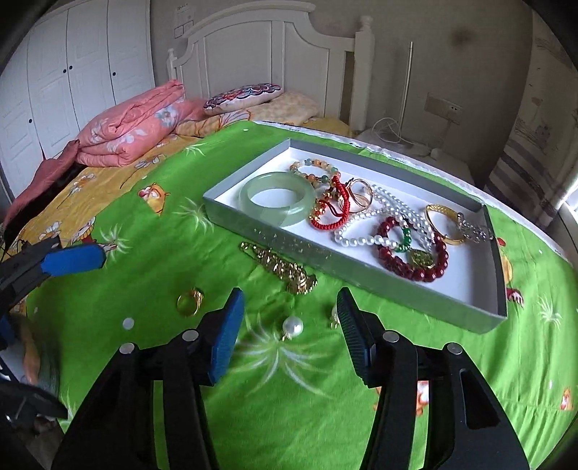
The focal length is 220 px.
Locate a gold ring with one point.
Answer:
(190,301)

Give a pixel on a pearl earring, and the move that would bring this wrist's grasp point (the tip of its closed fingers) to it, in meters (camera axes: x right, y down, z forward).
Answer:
(292, 326), offset (0.000, 0.020, 0.007)

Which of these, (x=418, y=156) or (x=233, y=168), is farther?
(x=418, y=156)

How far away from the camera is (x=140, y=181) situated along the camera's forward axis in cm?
27.8

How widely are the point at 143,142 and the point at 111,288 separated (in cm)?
90.5

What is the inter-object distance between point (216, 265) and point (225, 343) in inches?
4.29

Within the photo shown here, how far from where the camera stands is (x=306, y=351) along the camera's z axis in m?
0.134

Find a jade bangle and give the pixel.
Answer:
(277, 198)

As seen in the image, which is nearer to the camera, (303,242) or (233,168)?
(303,242)

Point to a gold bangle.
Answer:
[444,222]

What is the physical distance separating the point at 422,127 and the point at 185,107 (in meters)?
1.176

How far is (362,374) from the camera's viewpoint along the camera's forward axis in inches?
2.62

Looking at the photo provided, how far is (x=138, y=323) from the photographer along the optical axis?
0.140 m

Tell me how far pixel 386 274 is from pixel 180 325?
15.4 centimetres

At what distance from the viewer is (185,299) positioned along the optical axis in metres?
0.159

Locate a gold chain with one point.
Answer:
[282, 268]

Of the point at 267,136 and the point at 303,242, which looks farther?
the point at 267,136

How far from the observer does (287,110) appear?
830 millimetres

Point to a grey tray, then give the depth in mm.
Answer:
(361, 278), 159 mm

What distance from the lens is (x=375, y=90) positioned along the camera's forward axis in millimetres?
787

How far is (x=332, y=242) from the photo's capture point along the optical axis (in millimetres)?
199

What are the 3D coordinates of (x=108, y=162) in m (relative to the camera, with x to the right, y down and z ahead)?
(-0.847, -0.354, 0.728)

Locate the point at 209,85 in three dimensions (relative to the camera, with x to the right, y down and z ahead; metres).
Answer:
(-0.550, -1.041, 1.174)
